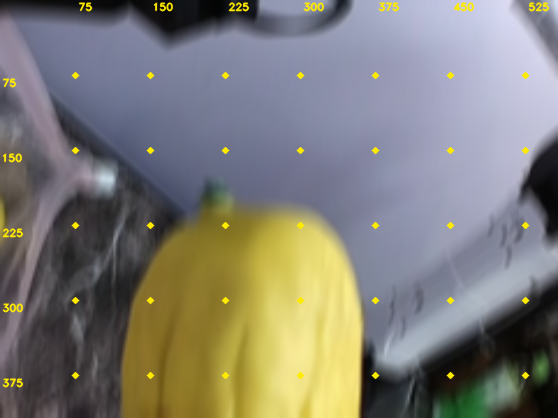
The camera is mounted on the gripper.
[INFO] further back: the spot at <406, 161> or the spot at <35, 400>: The spot at <406, 161>
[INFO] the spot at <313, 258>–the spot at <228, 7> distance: 8.0 centimetres
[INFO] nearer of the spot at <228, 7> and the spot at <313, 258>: The spot at <313, 258>
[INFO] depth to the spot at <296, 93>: 55.2 centimetres
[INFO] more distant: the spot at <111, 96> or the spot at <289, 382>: The spot at <111, 96>
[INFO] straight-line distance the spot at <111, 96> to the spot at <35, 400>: 42.1 centimetres
